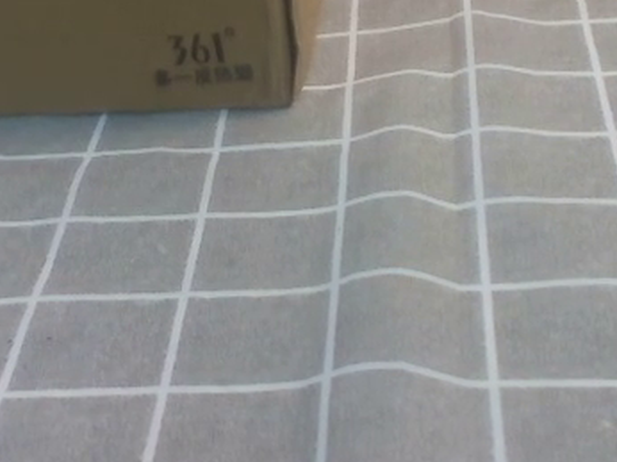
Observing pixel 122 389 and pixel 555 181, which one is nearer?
pixel 122 389

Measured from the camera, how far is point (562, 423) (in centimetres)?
28.7

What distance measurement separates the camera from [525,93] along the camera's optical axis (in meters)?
0.406

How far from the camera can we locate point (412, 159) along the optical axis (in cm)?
37.8

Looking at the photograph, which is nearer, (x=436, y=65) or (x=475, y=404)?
(x=475, y=404)

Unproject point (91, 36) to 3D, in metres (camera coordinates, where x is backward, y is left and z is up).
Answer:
(-0.393, 0.079, 0.071)

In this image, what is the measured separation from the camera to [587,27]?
43.8 cm

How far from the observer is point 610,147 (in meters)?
0.377

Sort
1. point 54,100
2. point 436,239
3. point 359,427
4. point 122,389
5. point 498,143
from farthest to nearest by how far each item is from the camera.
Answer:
1. point 54,100
2. point 498,143
3. point 436,239
4. point 122,389
5. point 359,427

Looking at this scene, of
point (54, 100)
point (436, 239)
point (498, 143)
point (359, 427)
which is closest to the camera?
point (359, 427)

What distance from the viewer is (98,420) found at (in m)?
0.302

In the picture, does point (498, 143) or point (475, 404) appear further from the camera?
point (498, 143)

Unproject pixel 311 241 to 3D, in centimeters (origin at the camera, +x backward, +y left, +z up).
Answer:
(-35.1, -0.1, -0.4)

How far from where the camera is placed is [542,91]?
15.98 inches

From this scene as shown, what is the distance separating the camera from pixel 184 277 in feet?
1.129

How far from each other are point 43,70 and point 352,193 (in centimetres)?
13.0

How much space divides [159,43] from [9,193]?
0.251 ft

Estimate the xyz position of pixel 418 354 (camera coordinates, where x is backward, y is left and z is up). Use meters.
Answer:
(-0.307, -0.031, -0.035)

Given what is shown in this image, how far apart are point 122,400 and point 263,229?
0.081 meters

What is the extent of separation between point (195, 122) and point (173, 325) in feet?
0.357

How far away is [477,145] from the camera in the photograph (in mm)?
382

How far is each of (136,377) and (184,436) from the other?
28 millimetres

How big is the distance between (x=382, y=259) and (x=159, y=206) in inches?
3.34
